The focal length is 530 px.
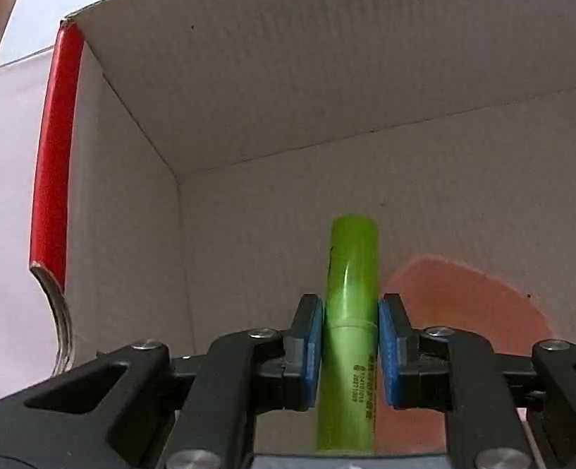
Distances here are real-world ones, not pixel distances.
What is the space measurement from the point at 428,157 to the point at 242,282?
97mm

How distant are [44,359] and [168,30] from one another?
16.1 cm

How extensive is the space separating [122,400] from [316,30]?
5.83 inches

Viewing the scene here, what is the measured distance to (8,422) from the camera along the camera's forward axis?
6.9 centimetres

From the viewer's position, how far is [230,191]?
0.238 m

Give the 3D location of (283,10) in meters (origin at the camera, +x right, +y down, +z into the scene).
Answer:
(-0.003, -0.077, 0.174)

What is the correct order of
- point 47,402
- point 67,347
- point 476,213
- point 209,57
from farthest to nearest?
point 476,213, point 209,57, point 67,347, point 47,402

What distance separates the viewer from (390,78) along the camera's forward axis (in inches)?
8.19

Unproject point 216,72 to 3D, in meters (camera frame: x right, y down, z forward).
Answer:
(-0.028, -0.061, 0.194)

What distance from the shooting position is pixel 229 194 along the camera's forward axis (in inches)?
9.34

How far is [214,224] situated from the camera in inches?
9.19

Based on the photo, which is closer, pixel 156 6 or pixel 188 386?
pixel 188 386

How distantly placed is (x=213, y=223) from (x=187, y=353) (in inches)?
2.35

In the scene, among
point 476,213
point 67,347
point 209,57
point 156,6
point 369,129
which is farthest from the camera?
point 369,129

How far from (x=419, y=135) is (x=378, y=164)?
23 mm

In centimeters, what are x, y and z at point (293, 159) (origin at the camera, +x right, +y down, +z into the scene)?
(0.2, -3.4, 23.8)

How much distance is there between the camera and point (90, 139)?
0.509ft

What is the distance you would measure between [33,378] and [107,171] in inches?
5.01

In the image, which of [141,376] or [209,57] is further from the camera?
[209,57]

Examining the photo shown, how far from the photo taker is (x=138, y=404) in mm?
83

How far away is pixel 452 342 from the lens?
102 mm

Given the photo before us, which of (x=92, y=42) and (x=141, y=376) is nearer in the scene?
(x=141, y=376)

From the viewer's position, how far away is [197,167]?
0.240 metres
